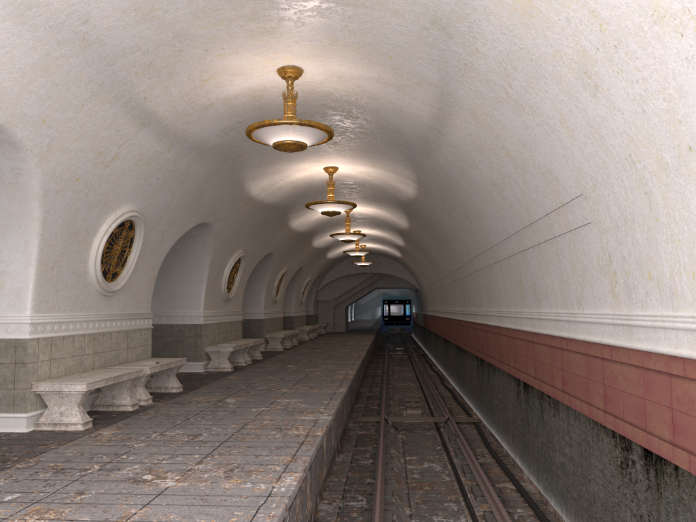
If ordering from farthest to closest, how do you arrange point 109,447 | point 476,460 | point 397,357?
point 397,357 → point 476,460 → point 109,447

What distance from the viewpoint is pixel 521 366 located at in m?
8.09

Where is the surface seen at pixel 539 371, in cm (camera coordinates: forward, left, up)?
(714, -227, -131)

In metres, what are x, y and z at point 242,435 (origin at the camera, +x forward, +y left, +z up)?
(6.09, 1.07, -1.76)

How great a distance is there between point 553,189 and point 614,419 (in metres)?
2.06

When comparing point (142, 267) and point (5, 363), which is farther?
point (142, 267)

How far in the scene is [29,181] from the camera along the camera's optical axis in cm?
598

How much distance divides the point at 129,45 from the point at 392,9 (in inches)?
95.1

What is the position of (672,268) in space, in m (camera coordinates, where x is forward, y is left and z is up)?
(3.68, -1.98, -0.04)

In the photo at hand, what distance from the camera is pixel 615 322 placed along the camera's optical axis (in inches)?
182

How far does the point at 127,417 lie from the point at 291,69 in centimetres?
449

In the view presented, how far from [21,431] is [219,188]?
5123mm

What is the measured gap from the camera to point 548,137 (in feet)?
16.5

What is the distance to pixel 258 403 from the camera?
26.7 feet

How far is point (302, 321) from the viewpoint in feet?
86.7

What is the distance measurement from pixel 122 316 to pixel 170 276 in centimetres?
386

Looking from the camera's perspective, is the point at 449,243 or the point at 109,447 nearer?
the point at 109,447

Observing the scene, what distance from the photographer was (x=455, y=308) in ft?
52.4

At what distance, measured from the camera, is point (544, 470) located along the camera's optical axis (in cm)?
736

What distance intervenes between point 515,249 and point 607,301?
295 centimetres

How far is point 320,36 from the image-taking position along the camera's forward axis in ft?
19.7

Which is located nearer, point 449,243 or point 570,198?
point 570,198

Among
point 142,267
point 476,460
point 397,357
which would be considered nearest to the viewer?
point 476,460
